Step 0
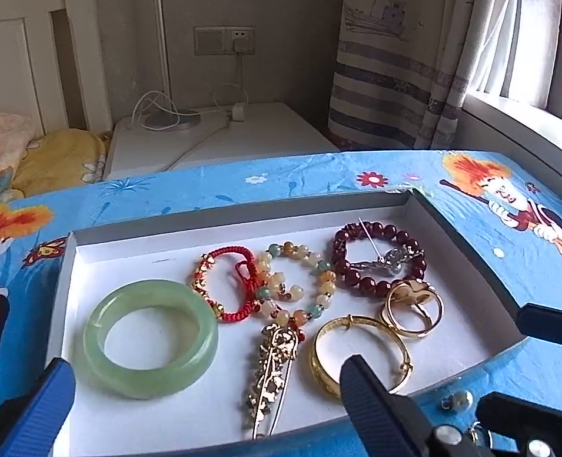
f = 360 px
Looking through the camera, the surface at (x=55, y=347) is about 15.8 cm away.
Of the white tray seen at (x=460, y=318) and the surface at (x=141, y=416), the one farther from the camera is the white tray seen at (x=460, y=318).
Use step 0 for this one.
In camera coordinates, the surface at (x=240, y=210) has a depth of 27.3 cm.
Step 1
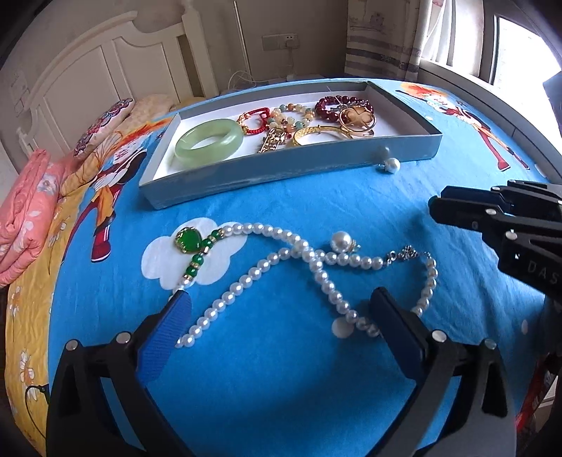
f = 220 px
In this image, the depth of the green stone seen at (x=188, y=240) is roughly 15.0 cm.
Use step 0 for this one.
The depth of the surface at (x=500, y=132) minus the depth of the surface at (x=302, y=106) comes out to -56.2 cm.
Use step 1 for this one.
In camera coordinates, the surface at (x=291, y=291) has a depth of 12.4 cm.
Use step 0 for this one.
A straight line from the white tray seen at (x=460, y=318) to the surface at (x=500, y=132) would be 51.1 cm long.
